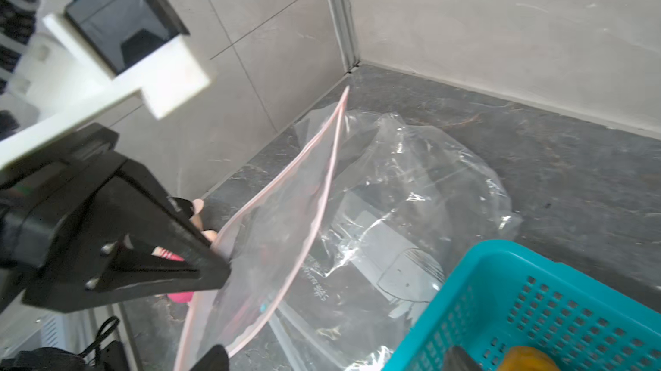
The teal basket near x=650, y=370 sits 0.274 meters from the gripper's fingertips.
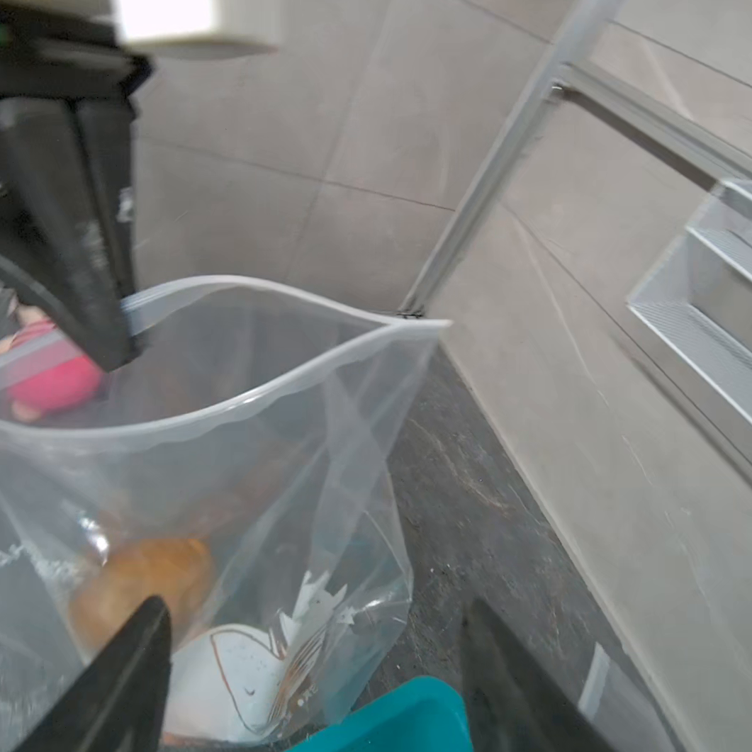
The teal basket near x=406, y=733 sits 0.346 meters from the gripper's fingertips.
